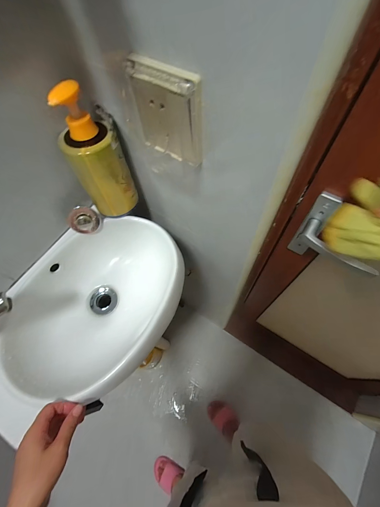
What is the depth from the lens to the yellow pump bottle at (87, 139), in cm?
40.8
